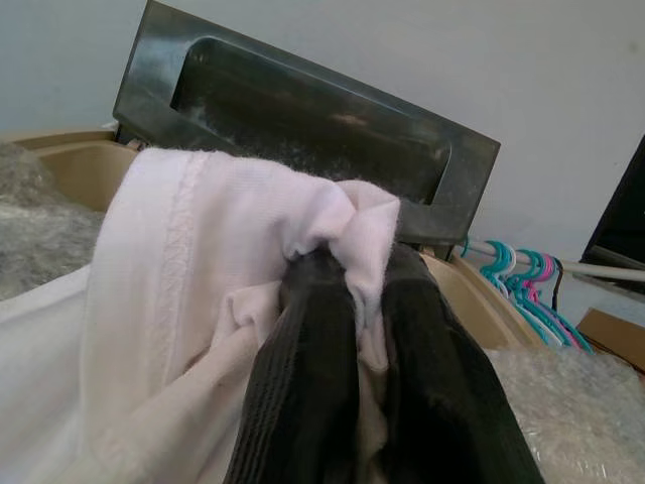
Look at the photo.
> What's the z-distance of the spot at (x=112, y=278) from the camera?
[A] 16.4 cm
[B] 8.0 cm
[B] 8.0 cm
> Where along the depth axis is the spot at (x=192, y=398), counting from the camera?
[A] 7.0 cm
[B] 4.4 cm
[A] 7.0 cm
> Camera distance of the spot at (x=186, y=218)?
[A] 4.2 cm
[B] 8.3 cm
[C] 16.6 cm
[B] 8.3 cm
